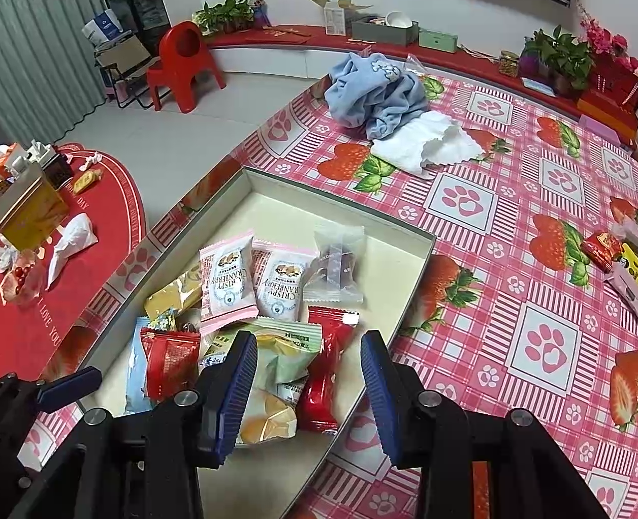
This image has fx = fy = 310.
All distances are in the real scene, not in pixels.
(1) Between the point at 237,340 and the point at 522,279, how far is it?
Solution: ~26.5 cm.
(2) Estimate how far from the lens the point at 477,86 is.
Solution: ~43.6 cm.
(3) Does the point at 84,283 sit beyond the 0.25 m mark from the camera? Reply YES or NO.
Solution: YES.
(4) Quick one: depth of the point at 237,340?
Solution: ~10.9 cm.
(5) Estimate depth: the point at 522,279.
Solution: ~25.2 cm.
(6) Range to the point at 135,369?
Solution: ~21.9 cm.
